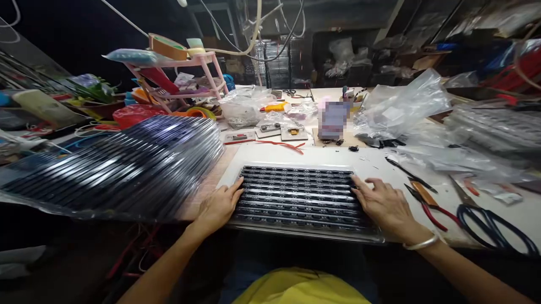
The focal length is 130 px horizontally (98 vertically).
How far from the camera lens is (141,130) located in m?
0.345

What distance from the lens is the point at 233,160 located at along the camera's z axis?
447mm

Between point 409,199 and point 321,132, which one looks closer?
point 409,199

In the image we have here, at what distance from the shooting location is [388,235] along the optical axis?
22.7cm

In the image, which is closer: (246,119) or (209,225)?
(209,225)

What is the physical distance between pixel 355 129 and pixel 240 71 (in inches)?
148.96

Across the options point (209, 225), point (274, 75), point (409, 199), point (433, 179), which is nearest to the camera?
point (209, 225)

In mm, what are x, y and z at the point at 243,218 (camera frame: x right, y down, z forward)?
(-69, 195, 285)

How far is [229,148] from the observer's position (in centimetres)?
50.5

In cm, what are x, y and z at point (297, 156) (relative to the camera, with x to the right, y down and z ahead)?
(7.2, 2.5, 43.8)

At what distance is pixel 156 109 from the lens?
613 mm

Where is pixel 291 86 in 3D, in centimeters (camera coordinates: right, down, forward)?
(28.1, -152.2, 234.5)

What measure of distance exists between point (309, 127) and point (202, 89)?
0.490 metres

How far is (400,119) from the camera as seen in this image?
1.511 feet

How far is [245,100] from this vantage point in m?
0.574

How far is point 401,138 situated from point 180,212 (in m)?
0.748

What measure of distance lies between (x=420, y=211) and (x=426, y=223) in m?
0.032

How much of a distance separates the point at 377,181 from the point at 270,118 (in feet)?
1.636

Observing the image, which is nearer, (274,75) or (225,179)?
(225,179)

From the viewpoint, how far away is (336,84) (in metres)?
2.287

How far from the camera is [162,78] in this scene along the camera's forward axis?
50.1cm

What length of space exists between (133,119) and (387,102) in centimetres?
103.3

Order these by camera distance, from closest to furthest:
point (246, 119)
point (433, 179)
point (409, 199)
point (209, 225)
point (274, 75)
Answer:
point (209, 225) < point (409, 199) < point (433, 179) < point (246, 119) < point (274, 75)
